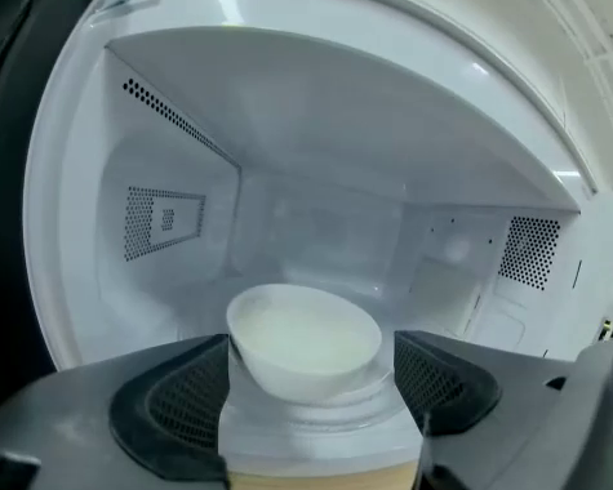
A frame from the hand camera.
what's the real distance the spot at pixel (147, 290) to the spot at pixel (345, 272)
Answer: Around 29.4 cm, point to point.
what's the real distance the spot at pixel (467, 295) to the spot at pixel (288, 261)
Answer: Around 26.5 cm, point to point.
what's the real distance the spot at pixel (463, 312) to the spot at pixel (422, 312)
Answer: Around 7.1 cm, point to point.
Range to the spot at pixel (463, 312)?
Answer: About 17.1 cm.
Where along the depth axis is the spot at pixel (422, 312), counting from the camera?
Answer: That's 23.9 cm.
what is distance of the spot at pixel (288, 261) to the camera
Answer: Looks like 33.7 cm.
